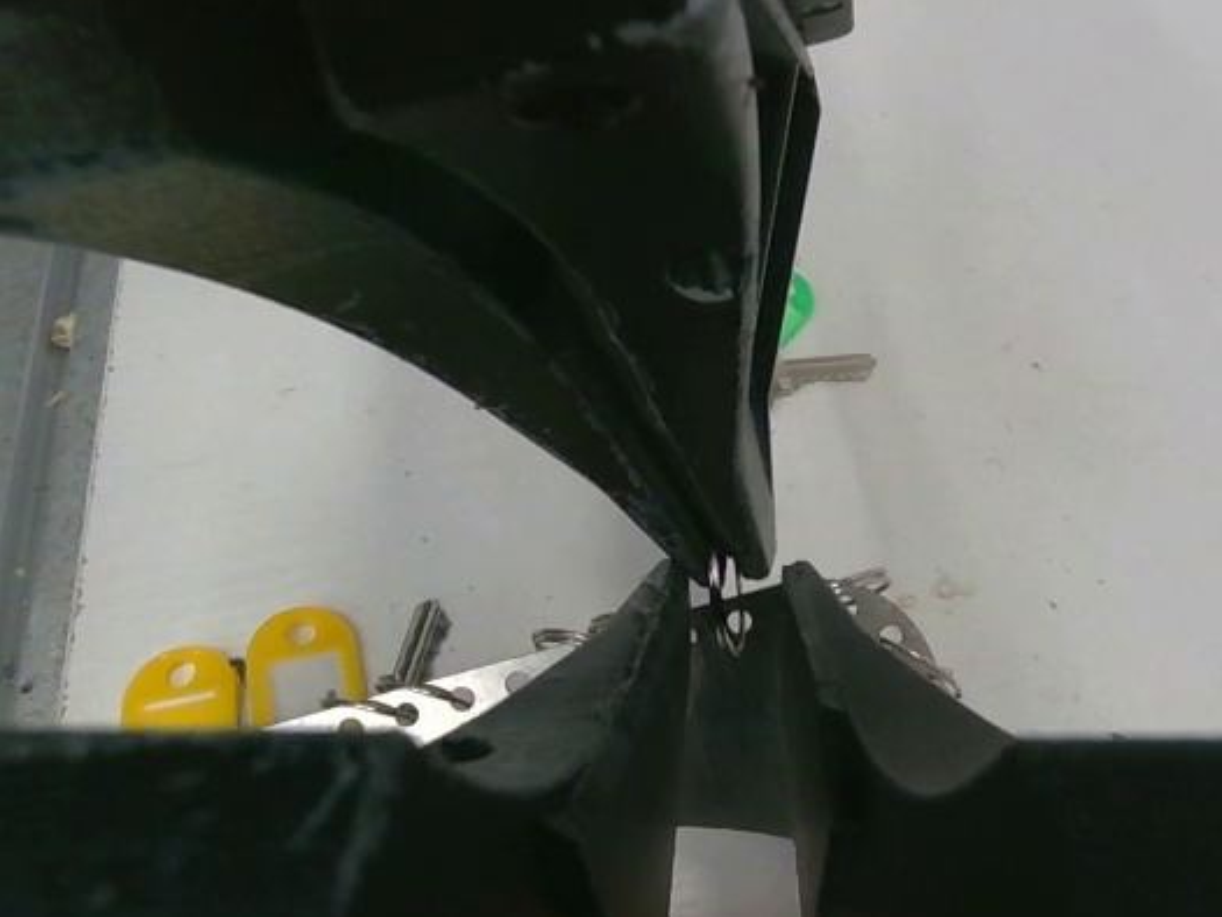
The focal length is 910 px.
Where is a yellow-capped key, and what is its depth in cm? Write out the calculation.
Pixel: (189, 687)
Opposite edges: (126, 688), (240, 688)
Span in the image = 240 - 126 = 114 px
Actual span ≈ 2.3 cm
Distance = focal length · actual span / span in the image = 910 · 2.3 / 114 = 18.4 cm
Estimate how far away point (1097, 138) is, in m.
0.329
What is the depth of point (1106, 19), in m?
0.368
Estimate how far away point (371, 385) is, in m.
0.235
